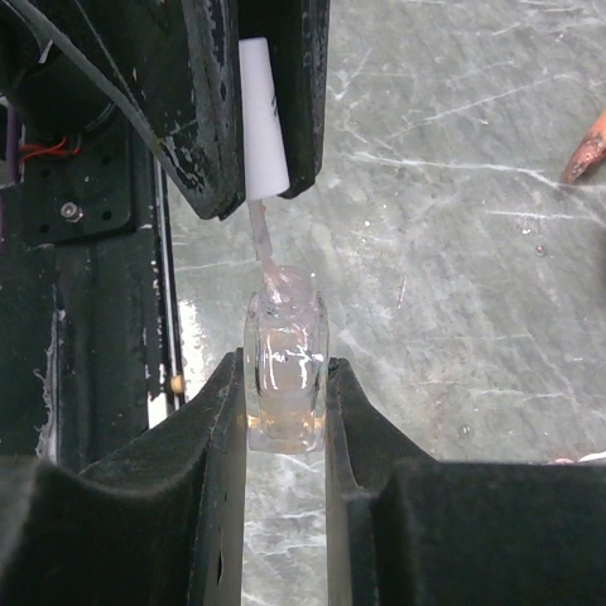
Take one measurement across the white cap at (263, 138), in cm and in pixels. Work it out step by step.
Real size ≈ 3.0 cm
Edge pixels: (256, 38), (268, 196)
Size in pixels = √((268 − 256)² + (196 − 38)²) = 158 px
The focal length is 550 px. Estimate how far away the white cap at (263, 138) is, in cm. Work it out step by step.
Depth = focal length × real size / size in pixels = 550 × 3.0 / 158 = 10.4 cm
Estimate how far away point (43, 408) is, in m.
0.300
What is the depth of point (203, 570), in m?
0.054
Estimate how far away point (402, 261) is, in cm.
31.1
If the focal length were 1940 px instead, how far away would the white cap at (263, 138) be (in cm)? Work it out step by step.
Depth = focal length × real size / size in pixels = 1940 × 3.0 / 158 = 36.8 cm
